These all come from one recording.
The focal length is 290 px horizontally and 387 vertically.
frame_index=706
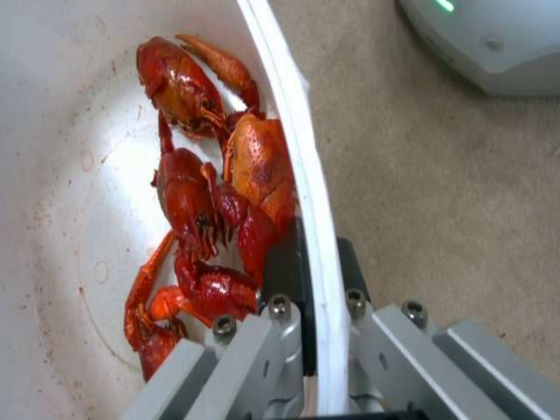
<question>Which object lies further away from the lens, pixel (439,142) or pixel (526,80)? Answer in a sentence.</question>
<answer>The farther one is pixel (439,142).</answer>
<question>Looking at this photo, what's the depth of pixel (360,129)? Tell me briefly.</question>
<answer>Roughly 690 mm.</answer>
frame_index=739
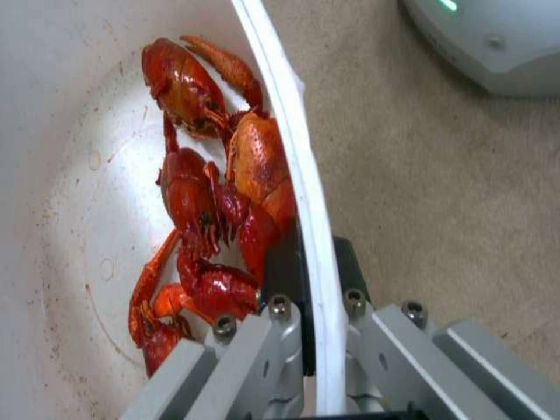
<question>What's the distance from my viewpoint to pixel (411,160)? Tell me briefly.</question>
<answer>Close to 652 mm.</answer>
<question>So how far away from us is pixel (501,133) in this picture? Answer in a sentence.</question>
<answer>I'd say 590 mm.</answer>
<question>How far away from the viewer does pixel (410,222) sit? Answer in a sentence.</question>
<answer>It's 651 mm away.</answer>
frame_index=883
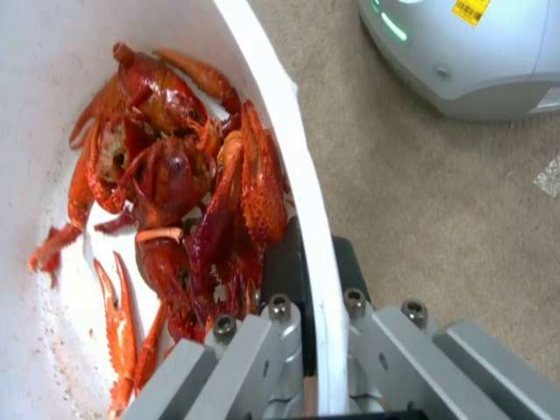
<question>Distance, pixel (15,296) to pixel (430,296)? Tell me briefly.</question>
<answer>675 mm or so.</answer>
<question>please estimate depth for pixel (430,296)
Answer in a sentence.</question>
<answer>I'd estimate 622 mm.</answer>
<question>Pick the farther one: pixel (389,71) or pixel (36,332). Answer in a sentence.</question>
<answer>Pixel (389,71) is deeper.</answer>
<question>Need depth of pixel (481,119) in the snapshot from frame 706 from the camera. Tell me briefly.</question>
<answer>603 mm or so.</answer>
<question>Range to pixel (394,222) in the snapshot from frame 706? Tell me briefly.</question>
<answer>Close to 661 mm.</answer>
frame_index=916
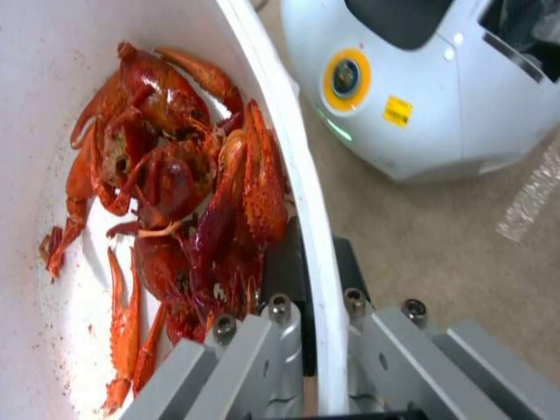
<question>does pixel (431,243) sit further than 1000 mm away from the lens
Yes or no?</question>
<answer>No.</answer>
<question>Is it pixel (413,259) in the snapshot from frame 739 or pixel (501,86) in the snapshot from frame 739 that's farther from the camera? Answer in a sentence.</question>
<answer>The farther one is pixel (413,259) in the snapshot from frame 739.</answer>
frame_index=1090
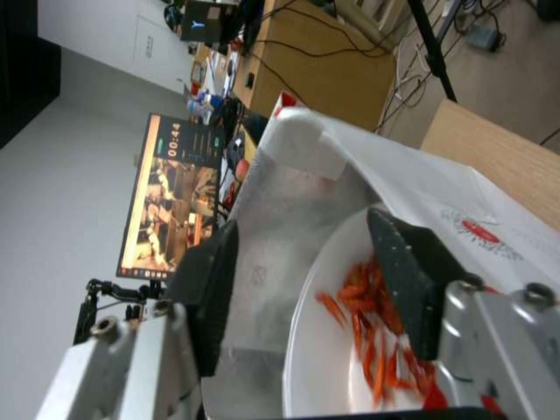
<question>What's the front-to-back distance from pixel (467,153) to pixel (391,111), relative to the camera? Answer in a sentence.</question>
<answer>It's 1256 mm deeper.</answer>
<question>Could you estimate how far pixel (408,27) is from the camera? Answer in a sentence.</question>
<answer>That's 1669 mm.</answer>
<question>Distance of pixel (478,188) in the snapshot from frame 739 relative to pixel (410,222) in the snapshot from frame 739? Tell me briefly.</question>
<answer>Looks like 145 mm.</answer>
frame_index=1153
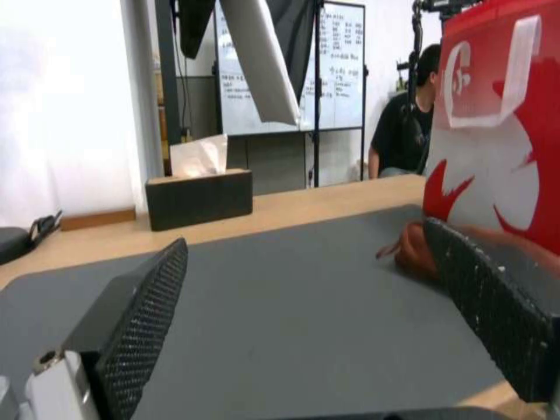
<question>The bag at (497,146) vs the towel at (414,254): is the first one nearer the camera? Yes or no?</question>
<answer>No.</answer>
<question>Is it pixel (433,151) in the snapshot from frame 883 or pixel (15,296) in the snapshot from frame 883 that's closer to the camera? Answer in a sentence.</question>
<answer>Pixel (15,296) in the snapshot from frame 883 is nearer.</answer>
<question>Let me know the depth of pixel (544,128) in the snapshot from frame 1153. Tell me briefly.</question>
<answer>Around 406 mm.</answer>
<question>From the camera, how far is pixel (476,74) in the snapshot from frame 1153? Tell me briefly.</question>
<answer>494 mm from the camera.</answer>
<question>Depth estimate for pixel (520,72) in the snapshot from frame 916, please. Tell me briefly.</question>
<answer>406 mm or so.</answer>
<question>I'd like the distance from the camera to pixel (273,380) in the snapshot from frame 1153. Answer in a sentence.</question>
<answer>It's roughly 245 mm from the lens.</answer>
